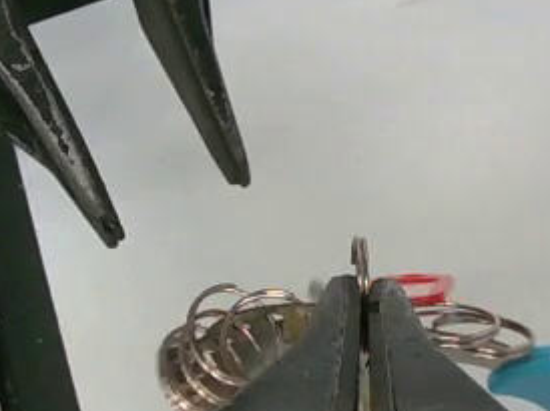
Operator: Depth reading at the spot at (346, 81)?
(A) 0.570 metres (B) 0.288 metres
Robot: A
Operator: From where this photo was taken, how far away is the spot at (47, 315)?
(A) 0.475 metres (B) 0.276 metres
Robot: A
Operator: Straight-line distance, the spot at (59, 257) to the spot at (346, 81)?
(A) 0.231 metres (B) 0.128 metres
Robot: A
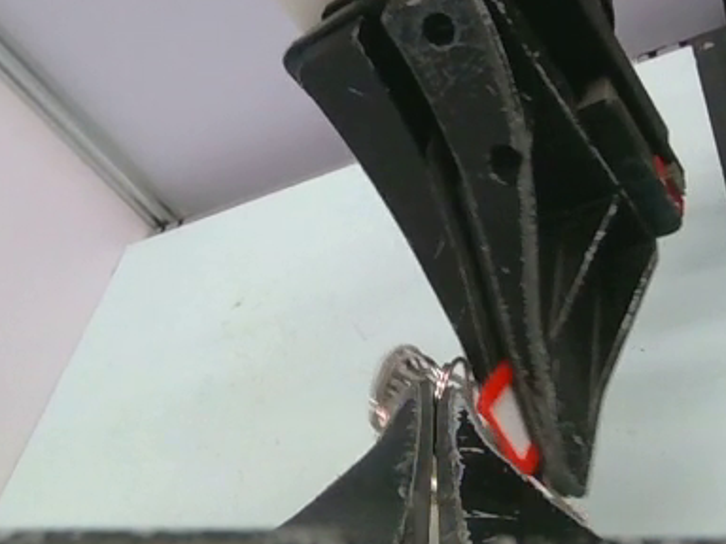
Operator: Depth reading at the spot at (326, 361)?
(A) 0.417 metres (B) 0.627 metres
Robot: B
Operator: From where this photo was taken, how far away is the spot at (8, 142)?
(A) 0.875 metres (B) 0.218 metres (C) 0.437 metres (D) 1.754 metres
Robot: A
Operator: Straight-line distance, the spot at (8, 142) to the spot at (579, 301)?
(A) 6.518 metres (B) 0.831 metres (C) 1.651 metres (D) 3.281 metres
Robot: B
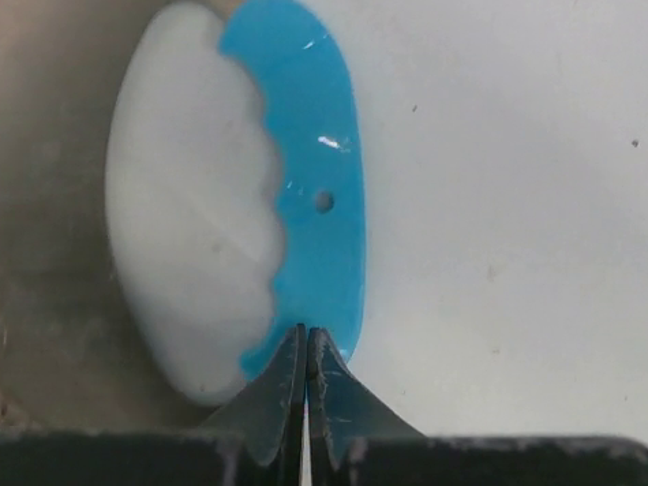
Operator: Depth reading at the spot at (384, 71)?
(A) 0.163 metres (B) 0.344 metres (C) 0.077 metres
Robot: A
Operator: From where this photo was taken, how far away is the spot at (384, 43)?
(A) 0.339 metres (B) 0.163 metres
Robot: B
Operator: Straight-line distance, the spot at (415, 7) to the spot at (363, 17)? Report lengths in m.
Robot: 0.016 metres
